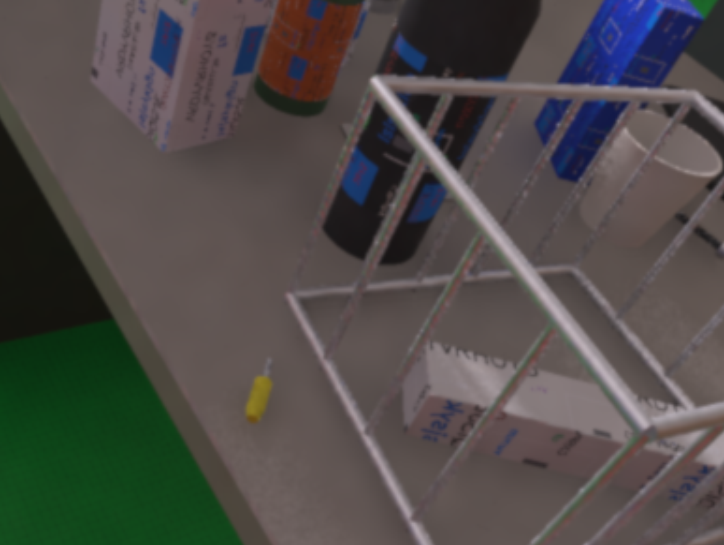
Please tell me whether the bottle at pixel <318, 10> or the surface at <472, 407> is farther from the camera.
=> the bottle at pixel <318, 10>
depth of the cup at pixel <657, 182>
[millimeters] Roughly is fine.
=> approximately 671mm
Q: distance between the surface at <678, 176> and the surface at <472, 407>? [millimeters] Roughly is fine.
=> approximately 304mm
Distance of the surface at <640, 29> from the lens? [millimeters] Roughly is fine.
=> approximately 696mm
